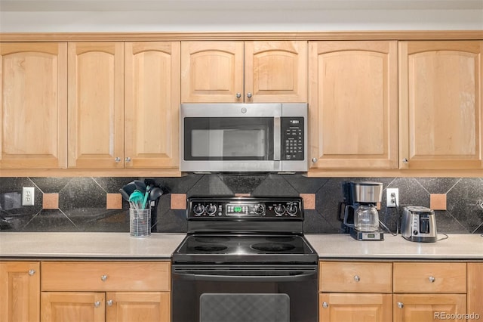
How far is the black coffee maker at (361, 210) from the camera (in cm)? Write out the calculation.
Opposite edges: (360, 181), (360, 240)
Real size ≈ 36.7 cm
Apparent size = 240 - 181 = 59 px
Focal length ≈ 330 px
Distance from the camera = focal length × real size / apparent size = 330 × 36.7 / 59 = 205.3 cm
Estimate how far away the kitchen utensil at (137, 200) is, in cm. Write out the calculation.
Opposite edges: (136, 189), (136, 209)
Real size ≈ 12.6 cm
Apparent size = 209 - 189 = 20 px
Distance from the camera = focal length × real size / apparent size = 330 × 12.6 / 20 = 207.9 cm
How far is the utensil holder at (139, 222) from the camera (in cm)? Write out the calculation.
Opposite edges: (140, 209), (140, 237)
Real size ≈ 18.4 cm
Apparent size = 237 - 209 = 28 px
Distance from the camera = focal length × real size / apparent size = 330 × 18.4 / 28 = 216.9 cm
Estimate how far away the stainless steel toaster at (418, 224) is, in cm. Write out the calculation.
Opposite edges: (400, 224), (436, 224)
Real size ≈ 21.7 cm
Apparent size = 436 - 400 = 36 px
Distance from the camera = focal length × real size / apparent size = 330 × 21.7 / 36 = 198.9 cm
